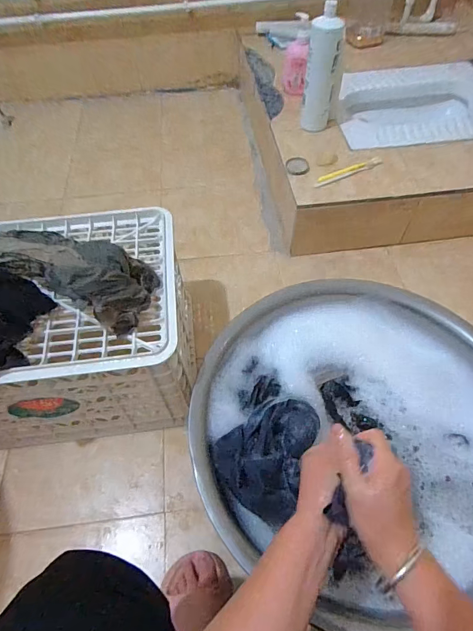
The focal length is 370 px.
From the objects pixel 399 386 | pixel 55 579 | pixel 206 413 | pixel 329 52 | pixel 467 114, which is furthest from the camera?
pixel 467 114

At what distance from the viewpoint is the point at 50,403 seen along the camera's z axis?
63.0 centimetres

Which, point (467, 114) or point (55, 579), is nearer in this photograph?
point (55, 579)

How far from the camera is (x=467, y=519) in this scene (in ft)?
1.778

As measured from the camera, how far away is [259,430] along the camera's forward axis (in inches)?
22.21

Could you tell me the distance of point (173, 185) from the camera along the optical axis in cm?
118.7

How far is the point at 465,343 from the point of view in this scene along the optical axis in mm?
662

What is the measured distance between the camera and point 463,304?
2.930 feet

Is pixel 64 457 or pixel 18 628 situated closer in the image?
pixel 18 628

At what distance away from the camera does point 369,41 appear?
4.483ft

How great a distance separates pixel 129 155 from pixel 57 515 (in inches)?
42.91

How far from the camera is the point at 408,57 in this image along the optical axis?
1412mm

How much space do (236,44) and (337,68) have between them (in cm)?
72.3

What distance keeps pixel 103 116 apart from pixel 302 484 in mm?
1498

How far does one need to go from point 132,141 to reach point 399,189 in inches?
36.39

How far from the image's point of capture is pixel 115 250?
0.530m

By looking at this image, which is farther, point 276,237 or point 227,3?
point 227,3

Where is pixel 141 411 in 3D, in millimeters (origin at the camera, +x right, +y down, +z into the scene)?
(-184, 188, 716)

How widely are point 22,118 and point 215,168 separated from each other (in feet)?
2.519

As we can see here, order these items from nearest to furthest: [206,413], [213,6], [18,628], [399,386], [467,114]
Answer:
[18,628] → [206,413] → [399,386] → [467,114] → [213,6]

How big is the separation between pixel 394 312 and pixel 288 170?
467 millimetres

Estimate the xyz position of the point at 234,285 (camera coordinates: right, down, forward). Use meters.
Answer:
(-0.006, -0.075, 0.945)

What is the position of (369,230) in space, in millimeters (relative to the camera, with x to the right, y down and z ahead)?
(339, -216, 950)
